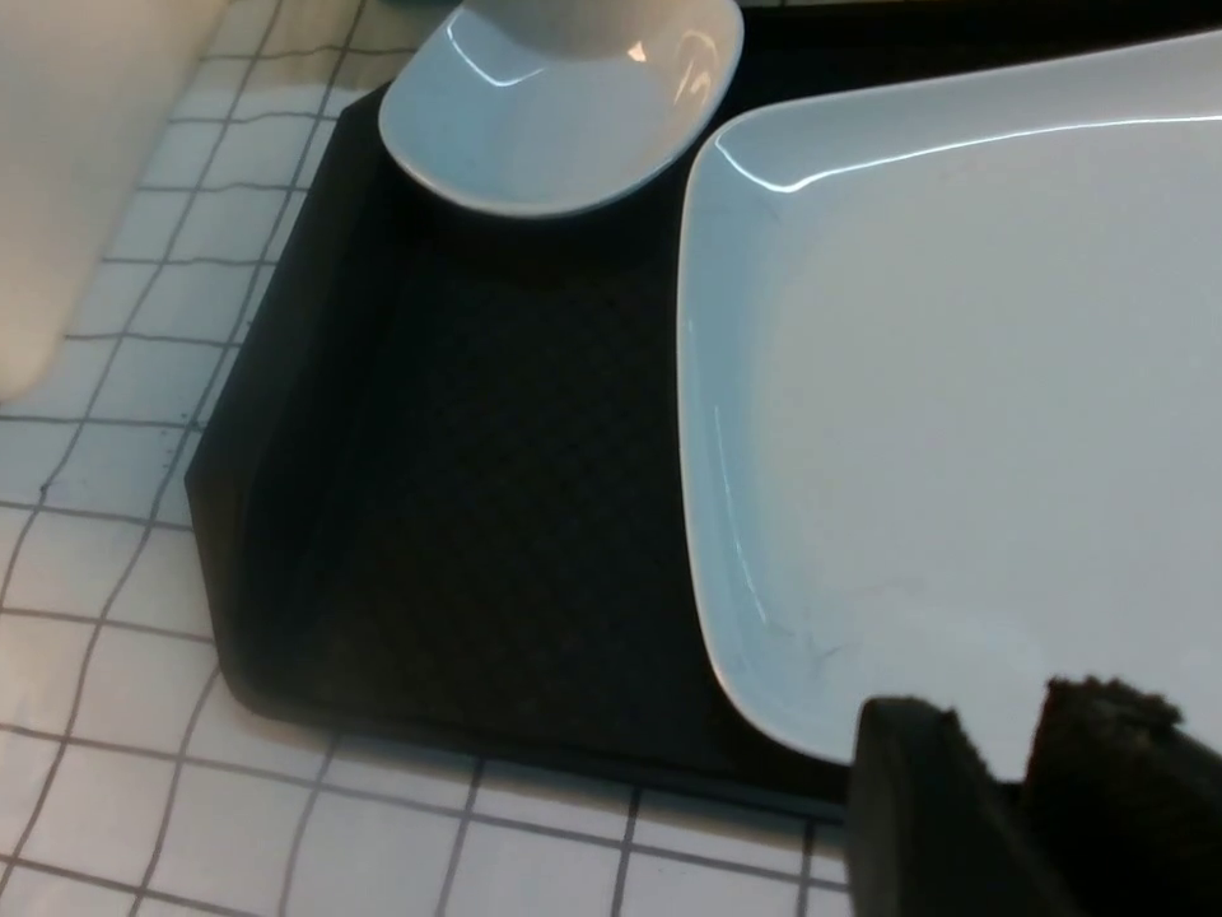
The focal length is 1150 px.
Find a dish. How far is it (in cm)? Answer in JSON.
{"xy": [551, 115], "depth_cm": 46.9}
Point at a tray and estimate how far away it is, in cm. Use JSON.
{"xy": [486, 510], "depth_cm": 39.2}
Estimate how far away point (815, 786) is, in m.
0.318
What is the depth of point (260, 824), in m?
0.359
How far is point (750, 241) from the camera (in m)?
0.409
